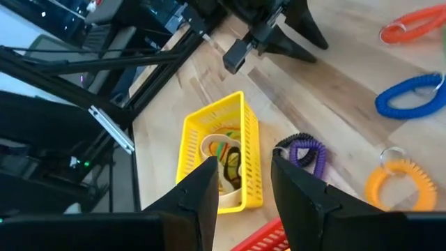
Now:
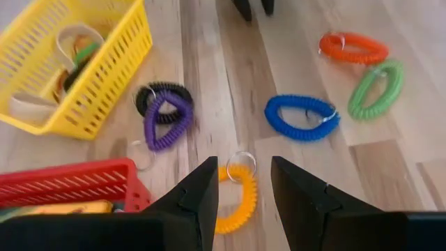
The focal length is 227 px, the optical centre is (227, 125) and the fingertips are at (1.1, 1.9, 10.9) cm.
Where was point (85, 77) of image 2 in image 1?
[243, 161]
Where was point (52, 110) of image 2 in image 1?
[236, 192]
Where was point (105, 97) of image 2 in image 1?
[255, 169]
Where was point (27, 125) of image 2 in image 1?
[232, 207]
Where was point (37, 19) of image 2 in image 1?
[187, 147]
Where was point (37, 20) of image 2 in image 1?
[187, 147]
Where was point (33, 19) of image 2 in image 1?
[185, 148]
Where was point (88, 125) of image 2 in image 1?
[256, 194]
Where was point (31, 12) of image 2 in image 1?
[184, 145]
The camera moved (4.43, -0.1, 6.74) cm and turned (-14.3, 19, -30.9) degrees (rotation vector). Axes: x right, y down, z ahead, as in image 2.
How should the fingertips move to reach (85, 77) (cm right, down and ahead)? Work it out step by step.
Same point in image 1: (243, 161)
Lens distortion: small
Without the rotation = (243, 161) rotated by (14.3, -19, 30.9) degrees = (163, 89)
Parallax in x = 163 − 85 = 78 px
Pixels from centre = 163 − 227 = -64 px
Depth = (focal length × move right − pixels from centre × move ahead) ÷ parallax = (227 × 4.43 − (-64) × 6.74) ÷ 78 = (1005.61 − (-431.36)) ÷ 78 = 1436.97 ÷ 78 = 18.4 cm
Right of the camera ≈ -11.6 cm
Down from the camera ≈ -4.0 cm
From the fingertips = (right, down, depth) − fingertips = (-11.6, -4.0, 18.4) − (1.1, 1.9, 10.9) = (-12.7, -5.9, 7.5) cm
Between the fingers? no
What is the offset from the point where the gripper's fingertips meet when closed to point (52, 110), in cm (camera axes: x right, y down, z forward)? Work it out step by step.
Same point in image 1: (236, 192)
Lens distortion: small
Without the rotation = (236, 192) rotated by (14.3, -19, 30.9) degrees = (141, 113)
Parallax in x = 141 − 52 = 89 px
Pixels from centre = 141 − 227 = -86 px
Depth = (focal length × move right − pixels from centre × move ahead) ÷ parallax = (227 × 4.43 − (-86) × 6.74) ÷ 89 = (1005.61 − (-579.64)) ÷ 89 = 1585.25 ÷ 89 = 17.8 cm
Right of the camera ≈ -13.9 cm
Down from the camera ≈ -1.2 cm
From the fingertips = (right, down, depth) − fingertips = (-13.9, -1.2, 17.8) − (1.1, 1.9, 10.9) = (-15.0, -3.1, 6.9) cm
Between the fingers? no
